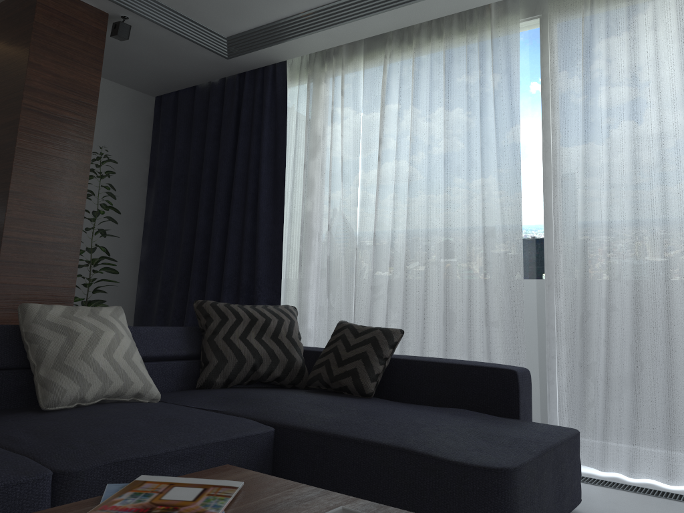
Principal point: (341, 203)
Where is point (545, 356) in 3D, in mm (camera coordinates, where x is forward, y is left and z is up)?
(3195, -1101, -826)

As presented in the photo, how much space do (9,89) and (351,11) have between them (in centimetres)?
208

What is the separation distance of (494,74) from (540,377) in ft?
5.72

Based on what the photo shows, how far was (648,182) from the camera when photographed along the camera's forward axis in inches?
115

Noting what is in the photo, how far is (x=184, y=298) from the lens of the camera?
15.5ft

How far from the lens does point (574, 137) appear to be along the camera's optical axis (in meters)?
3.18

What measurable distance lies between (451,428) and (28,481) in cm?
135

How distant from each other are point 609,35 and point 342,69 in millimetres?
1770

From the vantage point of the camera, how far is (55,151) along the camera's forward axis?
3472 millimetres

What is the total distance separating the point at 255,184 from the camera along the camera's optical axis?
4481mm

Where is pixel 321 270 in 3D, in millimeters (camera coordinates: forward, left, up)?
(4038, 139, -459)

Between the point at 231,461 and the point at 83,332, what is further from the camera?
the point at 83,332

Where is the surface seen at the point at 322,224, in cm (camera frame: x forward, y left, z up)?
(410, 13, -15)

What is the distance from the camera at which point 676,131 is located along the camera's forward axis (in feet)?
9.54

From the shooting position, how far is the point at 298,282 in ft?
13.7

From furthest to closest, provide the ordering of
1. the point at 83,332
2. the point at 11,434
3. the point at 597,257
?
the point at 597,257 → the point at 83,332 → the point at 11,434

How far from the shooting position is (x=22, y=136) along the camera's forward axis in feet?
10.9

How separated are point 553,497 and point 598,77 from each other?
2.15 metres

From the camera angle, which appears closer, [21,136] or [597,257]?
[597,257]

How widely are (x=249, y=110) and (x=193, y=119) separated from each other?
24.1 inches

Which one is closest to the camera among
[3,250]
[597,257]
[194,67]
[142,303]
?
[597,257]

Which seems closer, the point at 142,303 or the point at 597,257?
the point at 597,257

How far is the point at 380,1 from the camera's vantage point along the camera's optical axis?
3.52 m
